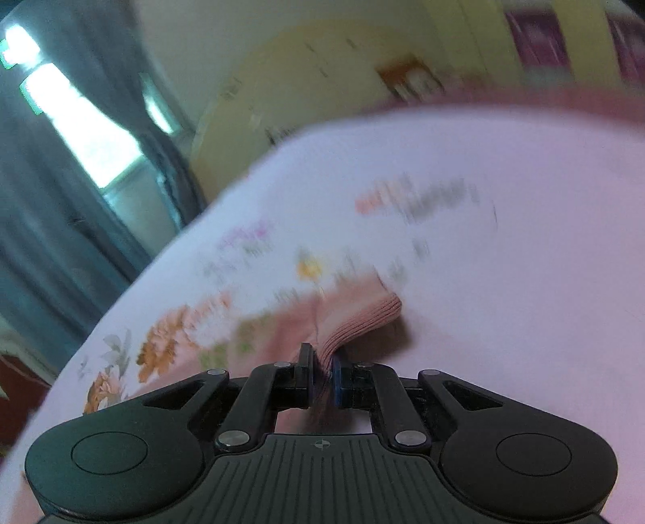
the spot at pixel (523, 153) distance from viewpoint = 26.3 cm
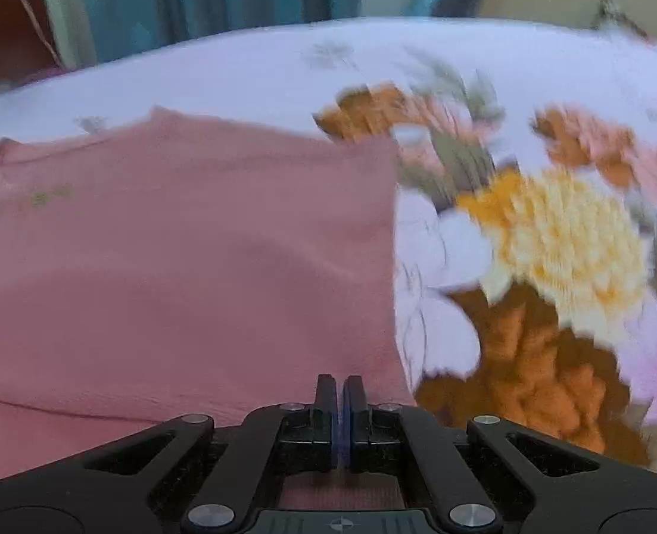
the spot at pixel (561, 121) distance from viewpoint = 29.8 cm
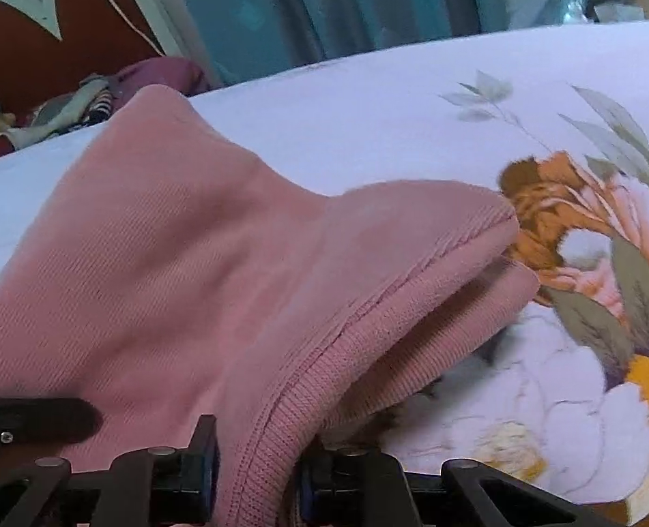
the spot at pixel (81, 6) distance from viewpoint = 127.3 cm
